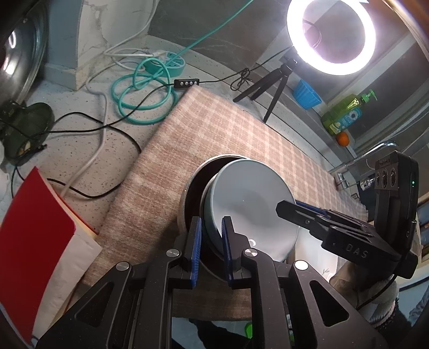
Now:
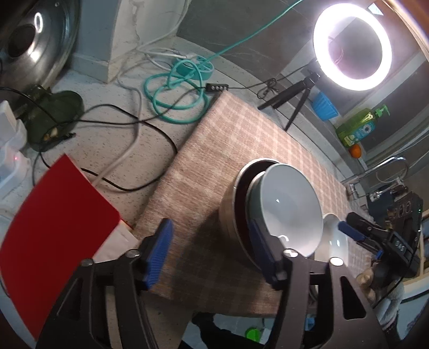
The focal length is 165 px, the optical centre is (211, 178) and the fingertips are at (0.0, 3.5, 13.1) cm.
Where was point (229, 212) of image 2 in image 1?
[180, 218]
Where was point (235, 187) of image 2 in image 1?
[186, 188]
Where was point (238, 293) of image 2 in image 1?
[210, 297]
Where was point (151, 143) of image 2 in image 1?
[116, 147]
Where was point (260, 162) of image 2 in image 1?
[220, 158]
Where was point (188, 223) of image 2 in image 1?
[151, 228]
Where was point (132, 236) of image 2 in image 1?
[96, 243]
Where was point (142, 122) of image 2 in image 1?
[108, 127]
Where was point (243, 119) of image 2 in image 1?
[213, 113]
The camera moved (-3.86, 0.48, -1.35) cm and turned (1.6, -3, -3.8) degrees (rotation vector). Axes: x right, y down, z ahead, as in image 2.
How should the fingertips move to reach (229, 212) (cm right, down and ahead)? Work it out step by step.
In image 1: (180, 218)
Lens distortion: small
Corrected for the turn = (180, 218) rotated by (-1.6, 3, 3.8) degrees = (186, 221)
Parallax in x = 186 - 229 = -43 px
Pixels from centre = 186 - 211 = -25 px
Depth = (focal length · move right - pixels from centre · move ahead) / parallax = (165 · (-3.86) - (-25) · (-1.35)) / (-43) = (-636.9 - 33.75) / (-43) = -670.65 / (-43) = 15.6 cm
Right of the camera = (x - centre x) · depth / focal length = (229 - 211) · 15.6 / 165 = 1.7 cm
Down from the camera = (y - centre y) · depth / focal length = (212 - 178) · 15.6 / 165 = 3.2 cm
From the fingertips = (right, down, depth) - fingertips = (1.7, 3.2, 15.6) - (0.0, 3.5, 13.1) = (1.7, -0.3, 2.5) cm
Would closing now pinch that exact spot? no
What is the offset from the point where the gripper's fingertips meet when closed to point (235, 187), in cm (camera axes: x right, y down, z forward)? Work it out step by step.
In image 1: (186, 188)
Lens distortion: small
Corrected for the turn = (186, 188) rotated by (-1.6, 3, 3.8) degrees = (194, 191)
Parallax in x = 194 - 235 = -41 px
Pixels from centre = 194 - 211 = -17 px
Depth = (focal length · move right - pixels from centre · move ahead) / parallax = (165 · (-3.86) - (-17) · (-1.35)) / (-41) = (-636.9 - 22.95) / (-41) = -659.85 / (-41) = 16.1 cm
Right of the camera = (x - centre x) · depth / focal length = (235 - 211) · 16.1 / 165 = 2.3 cm
Down from the camera = (y - centre y) · depth / focal length = (187 - 178) · 16.1 / 165 = 0.9 cm
From the fingertips = (right, down, depth) - fingertips = (2.3, 0.9, 16.1) - (0.0, 3.5, 13.1) = (2.3, -2.6, 3.0) cm
Would closing now pinch that exact spot? no
